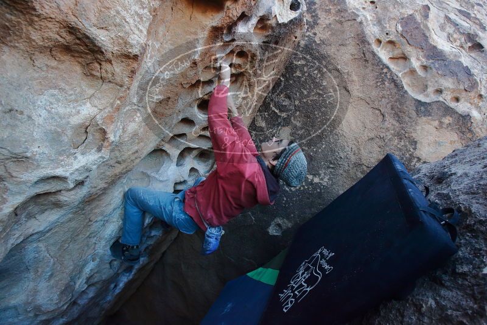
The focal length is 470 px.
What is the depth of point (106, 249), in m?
3.665
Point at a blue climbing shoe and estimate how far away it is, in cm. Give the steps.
Position in the image: (211, 240)
Edge pixels: (204, 254), (218, 226)
Size in pixels = sqrt((218 - 204)^2 + (254 - 226)^2) = 31 px
True size: about 21.8 cm
Distance = focal length * true size / size in pixels = 470 * 21.8 / 31 = 330.5 cm
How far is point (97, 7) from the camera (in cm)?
241.8
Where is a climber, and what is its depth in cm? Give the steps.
Position in the image: (220, 186)
Edge pixels: (114, 255), (283, 139)
Size in pixels = sqrt((283 - 114)^2 + (255 - 139)^2) = 205 px
True size: about 131.1 cm
Distance = focal length * true size / size in pixels = 470 * 131.1 / 205 = 300.6 cm
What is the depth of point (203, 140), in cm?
366.7
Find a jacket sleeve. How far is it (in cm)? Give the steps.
Position in the image: (221, 125)
Edge pixels: (217, 86), (225, 160)
Size in pixels = sqrt((225 - 217)^2 + (160 - 86)^2) = 74 px
True size: about 45.9 cm
Distance = focal length * true size / size in pixels = 470 * 45.9 / 74 = 291.5 cm
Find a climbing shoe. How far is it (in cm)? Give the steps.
Position in the image: (125, 252)
Edge pixels: (110, 246), (139, 258)
Size in pixels = sqrt((139 - 110)^2 + (258 - 246)^2) = 31 px
True size: about 24.1 cm
Distance = focal length * true size / size in pixels = 470 * 24.1 / 31 = 365.4 cm
